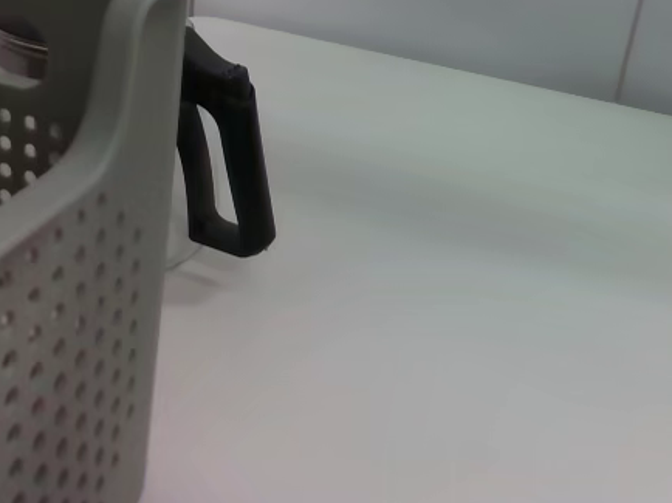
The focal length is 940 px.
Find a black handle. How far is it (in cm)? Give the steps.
Position in the image: (216, 84)
Endpoints: (206, 44), (235, 254)
Size in pixels = sqrt((235 - 206)^2 + (254 - 44)^2) = 212 px
Actual size ≈ 10.0 cm
Distance = focal length * actual size / size in pixels = 940 * 10.0 / 212 = 44.3 cm
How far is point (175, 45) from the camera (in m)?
0.259
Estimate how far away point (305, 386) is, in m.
0.404
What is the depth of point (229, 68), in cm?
42.3
